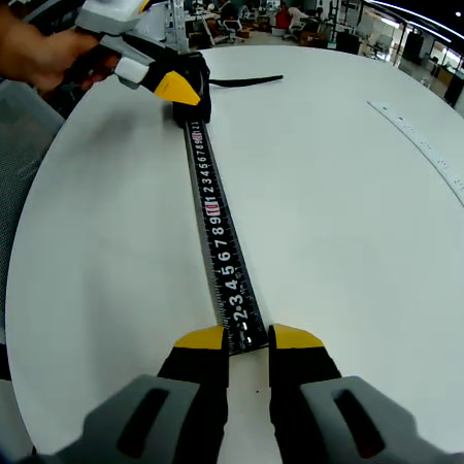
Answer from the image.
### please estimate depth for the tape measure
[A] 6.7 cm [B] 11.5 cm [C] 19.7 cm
[B]

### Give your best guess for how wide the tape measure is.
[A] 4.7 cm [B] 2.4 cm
[B]

